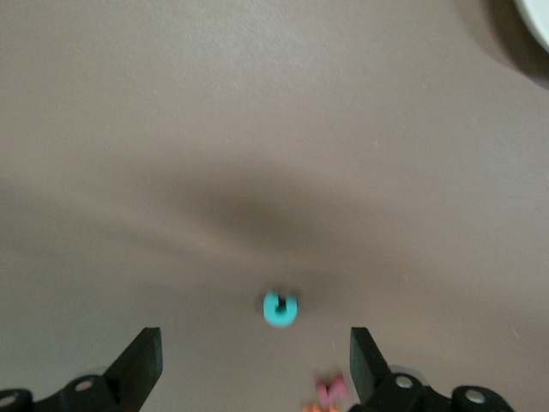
distance camera to the pink letter located at (330, 390) = 10.9 inches
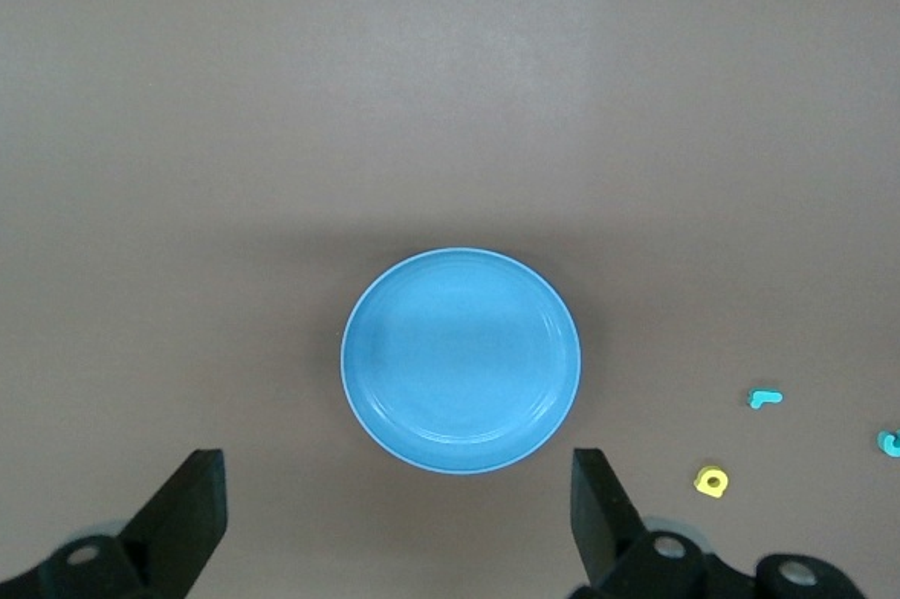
distance camera to the blue plate located at (462, 358) = 20.0 inches
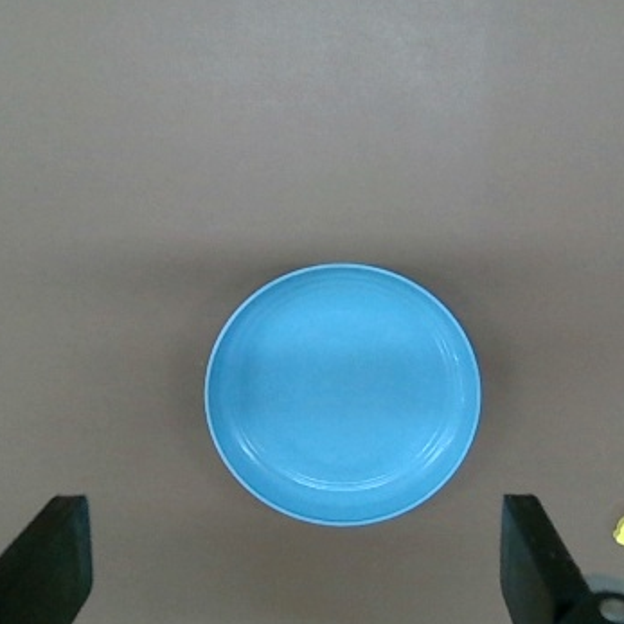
distance camera to the blue plate located at (342, 392) = 20.5 inches
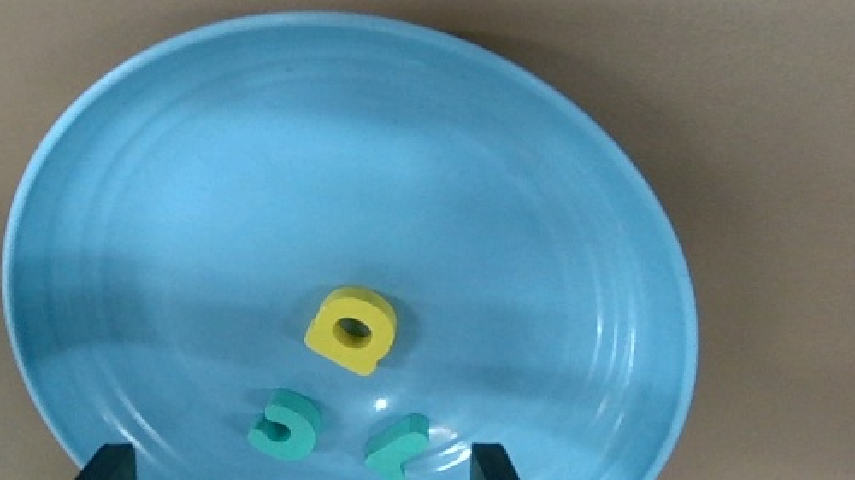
distance camera to the blue plate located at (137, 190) = 7.8 inches
